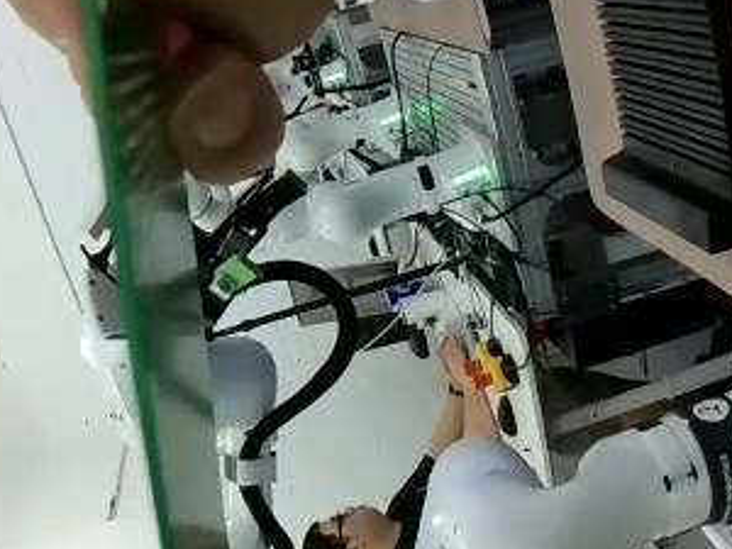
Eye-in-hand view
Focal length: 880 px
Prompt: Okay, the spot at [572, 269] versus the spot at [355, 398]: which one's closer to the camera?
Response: spot at [572, 269]

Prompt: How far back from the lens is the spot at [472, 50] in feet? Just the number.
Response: 5.8

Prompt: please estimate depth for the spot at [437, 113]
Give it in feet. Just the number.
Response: 7.2

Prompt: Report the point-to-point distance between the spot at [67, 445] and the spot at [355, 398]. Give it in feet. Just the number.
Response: 6.5

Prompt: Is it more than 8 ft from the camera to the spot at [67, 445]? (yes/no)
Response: yes

